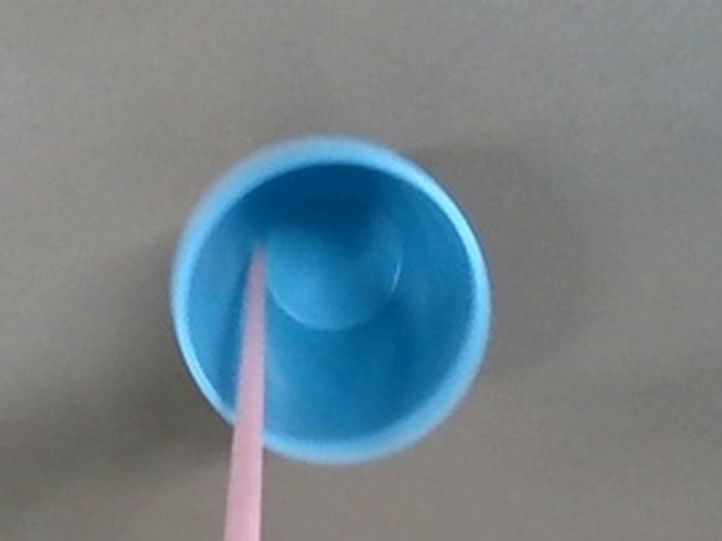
Q1. From this photo, how wide is the blue cup? [cm] No need to be exact.
A1. 8 cm

